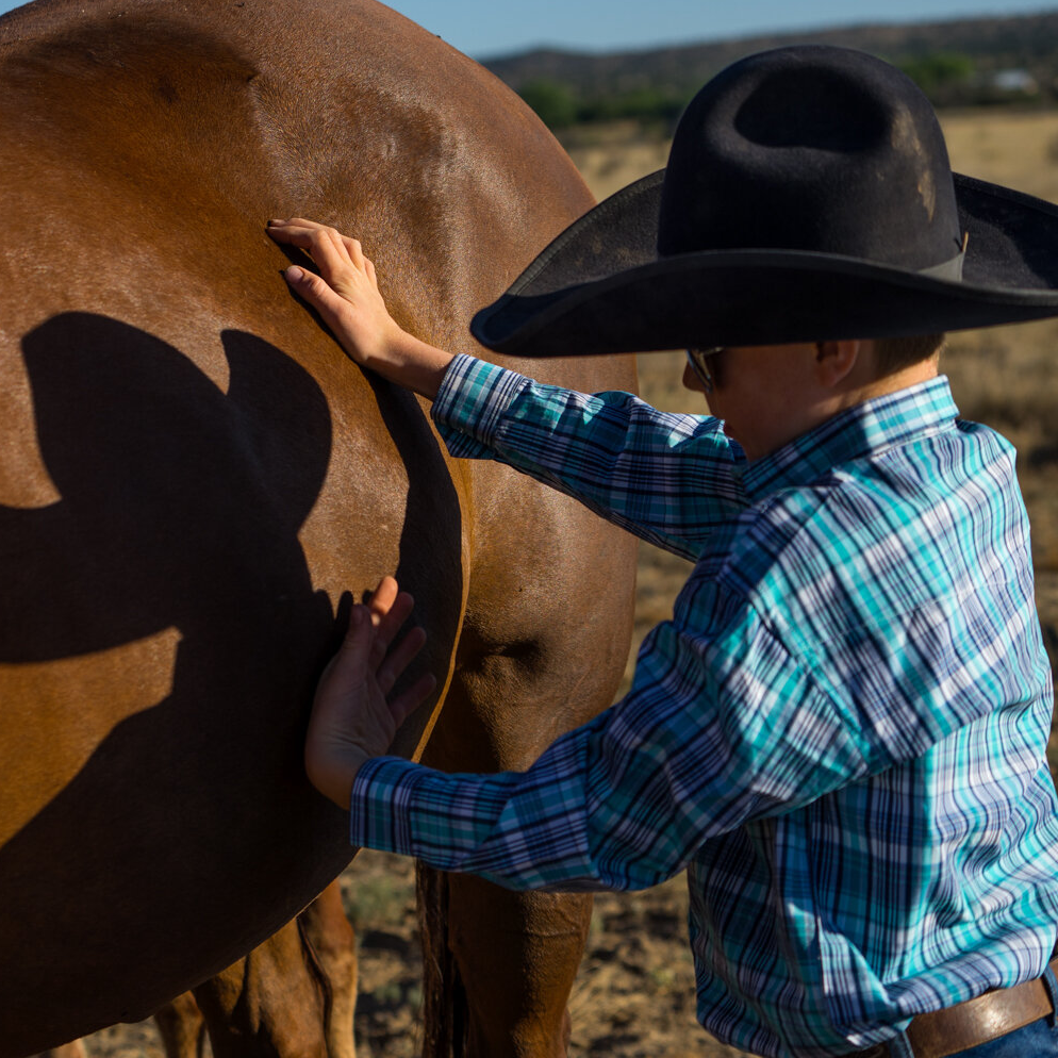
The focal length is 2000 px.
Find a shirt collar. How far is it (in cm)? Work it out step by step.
Location: (853, 436)
Endpoints: (743, 484), (951, 395)
Span in pixels = sqrt((951 - 743)**2 + (484 - 395)**2) = 226 px
Real span ~ 13.1 cm
Depth = focal length * real span / span in pixels = 2000 * 13.1 / 226 = 115.9 cm
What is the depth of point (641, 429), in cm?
143.1
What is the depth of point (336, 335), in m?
1.442
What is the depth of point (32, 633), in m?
1.219
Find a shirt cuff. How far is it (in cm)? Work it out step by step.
Location: (475, 404)
Endpoints: (456, 456), (489, 364)
Span in pixels = sqrt((489 - 456)**2 + (456 - 364)**2) = 98 px
Real span ~ 7.0 cm
Depth = focal length * real span / span in pixels = 2000 * 7.0 / 98 = 142.9 cm
